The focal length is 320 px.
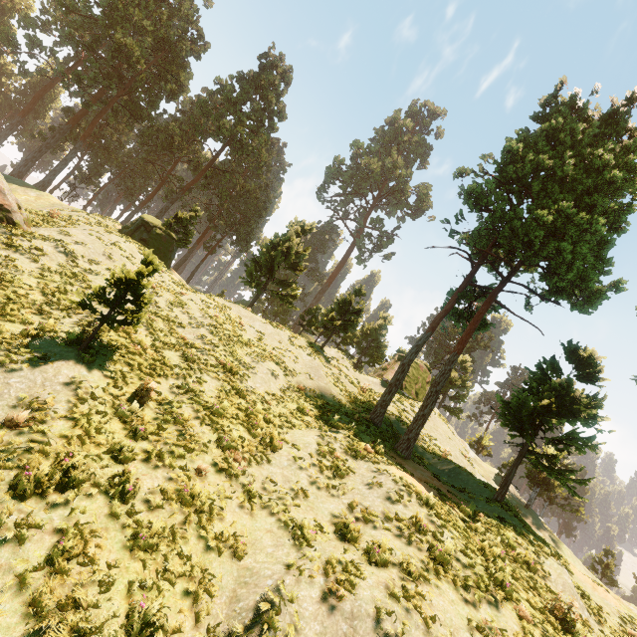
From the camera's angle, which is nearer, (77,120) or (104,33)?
(104,33)

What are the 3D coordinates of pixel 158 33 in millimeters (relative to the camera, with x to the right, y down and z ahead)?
(-19357, -34553, 38594)

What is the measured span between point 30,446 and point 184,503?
11.1ft

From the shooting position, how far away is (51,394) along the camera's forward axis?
319 inches

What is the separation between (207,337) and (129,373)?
5636 millimetres

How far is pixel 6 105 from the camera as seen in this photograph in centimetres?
5684

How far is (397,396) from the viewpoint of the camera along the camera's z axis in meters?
27.3

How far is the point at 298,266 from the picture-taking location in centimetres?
2945

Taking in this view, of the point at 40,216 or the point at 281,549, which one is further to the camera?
the point at 40,216

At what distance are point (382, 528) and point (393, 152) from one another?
62498mm

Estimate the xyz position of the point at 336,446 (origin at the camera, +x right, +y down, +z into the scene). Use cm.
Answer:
(69, 480, 1195)

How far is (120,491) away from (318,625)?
15.4 feet

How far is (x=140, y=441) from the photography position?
8.25 metres

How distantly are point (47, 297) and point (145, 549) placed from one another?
1146 cm

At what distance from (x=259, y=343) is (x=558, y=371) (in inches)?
639

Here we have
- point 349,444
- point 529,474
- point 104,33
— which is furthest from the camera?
point 104,33

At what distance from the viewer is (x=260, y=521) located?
307 inches

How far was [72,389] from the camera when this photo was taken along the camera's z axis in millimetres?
8453

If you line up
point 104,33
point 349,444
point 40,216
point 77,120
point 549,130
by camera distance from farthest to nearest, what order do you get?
point 77,120
point 104,33
point 40,216
point 549,130
point 349,444

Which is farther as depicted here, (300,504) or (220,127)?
(220,127)

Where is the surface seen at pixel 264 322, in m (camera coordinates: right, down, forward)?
(-3.88, 0.32, 22.77)

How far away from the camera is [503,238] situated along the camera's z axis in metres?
17.6

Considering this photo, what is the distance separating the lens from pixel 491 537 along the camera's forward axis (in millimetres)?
10992
